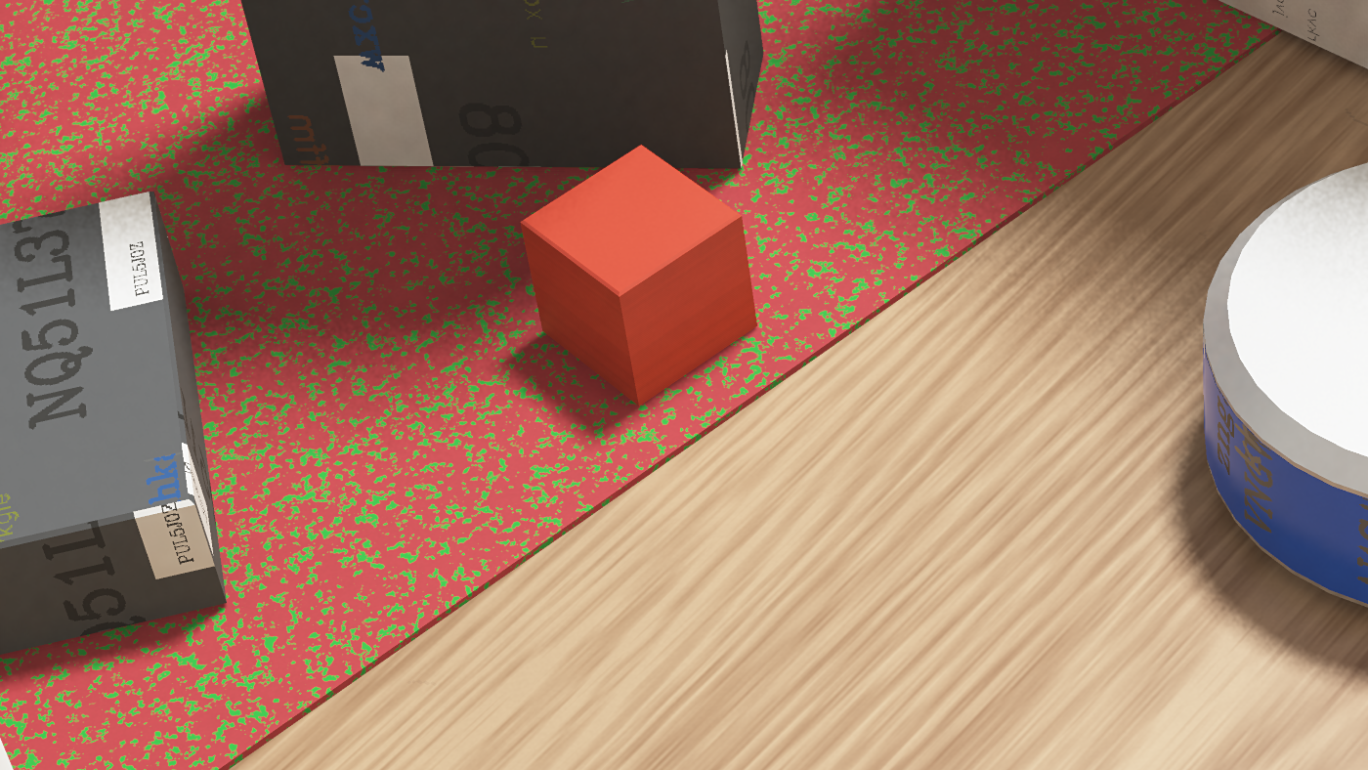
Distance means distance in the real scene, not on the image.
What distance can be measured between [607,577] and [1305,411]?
12.4 centimetres

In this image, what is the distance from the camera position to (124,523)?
0.567 meters

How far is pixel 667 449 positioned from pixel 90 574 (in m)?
0.104

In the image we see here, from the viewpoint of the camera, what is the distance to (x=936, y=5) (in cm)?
67.9

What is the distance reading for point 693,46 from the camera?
63.0cm

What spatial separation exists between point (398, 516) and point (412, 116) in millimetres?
94

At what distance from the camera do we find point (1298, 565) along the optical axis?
55.6cm

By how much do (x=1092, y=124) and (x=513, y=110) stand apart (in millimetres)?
112

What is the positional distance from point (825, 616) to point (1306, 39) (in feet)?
0.554

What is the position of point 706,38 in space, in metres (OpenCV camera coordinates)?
(0.004, -0.065, 0.628)

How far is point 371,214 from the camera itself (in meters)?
0.655

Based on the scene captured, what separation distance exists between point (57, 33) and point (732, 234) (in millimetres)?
183

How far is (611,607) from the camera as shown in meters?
0.577

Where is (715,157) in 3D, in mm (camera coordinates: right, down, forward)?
(6, -44, 649)

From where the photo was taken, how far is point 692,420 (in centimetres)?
60.4

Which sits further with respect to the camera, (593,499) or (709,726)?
(593,499)

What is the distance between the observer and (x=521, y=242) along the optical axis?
0.644m

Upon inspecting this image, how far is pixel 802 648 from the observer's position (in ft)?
1.855

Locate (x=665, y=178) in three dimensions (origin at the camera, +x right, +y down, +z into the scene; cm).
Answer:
(-0.3, -3.7, 60.8)
